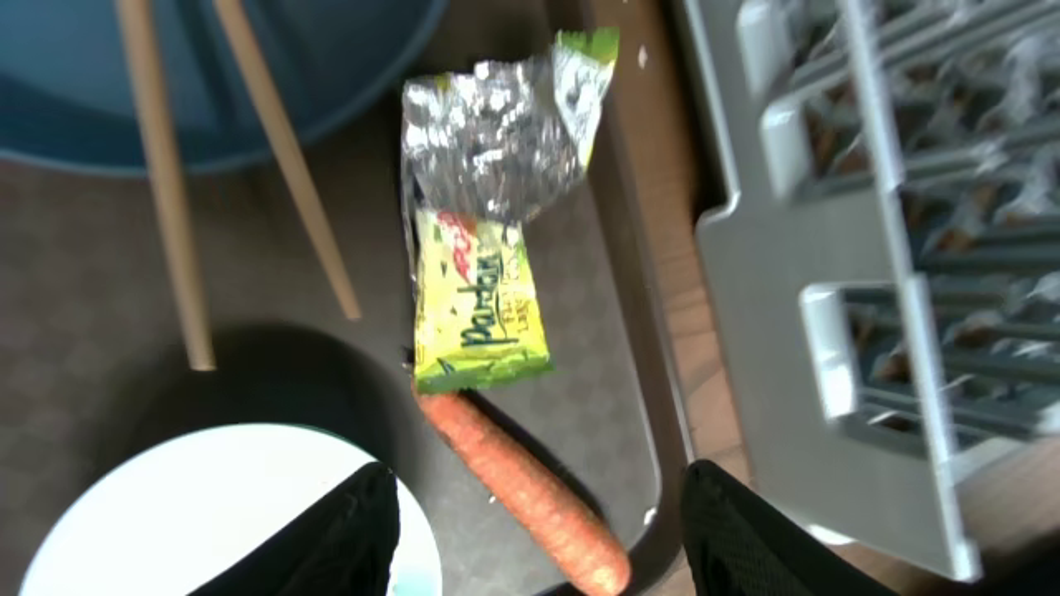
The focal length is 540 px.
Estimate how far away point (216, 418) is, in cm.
20.6
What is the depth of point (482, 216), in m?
0.214
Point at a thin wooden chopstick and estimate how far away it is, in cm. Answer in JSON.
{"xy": [267, 100], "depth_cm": 15.8}
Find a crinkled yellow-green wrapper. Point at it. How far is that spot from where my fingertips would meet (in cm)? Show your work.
Where the fingertips would meet: pixel (528, 489), depth ≈ 9.5 cm
Crinkled yellow-green wrapper: pixel (481, 330), depth ≈ 22.0 cm
Ahead = object depth - fingertip depth = 22.0 - 9.5 = 12.5 cm
Right of the fingertips ≈ -2.1 cm
Down from the fingertips ≈ -2.1 cm
Straight-line distance = √(ahead² + right² + down²) = √(12.5² + (-2.1)² + (-2.1)²) = 12.8 cm
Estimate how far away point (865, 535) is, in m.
0.215
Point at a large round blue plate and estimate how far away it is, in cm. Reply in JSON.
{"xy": [340, 43], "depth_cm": 20.2}
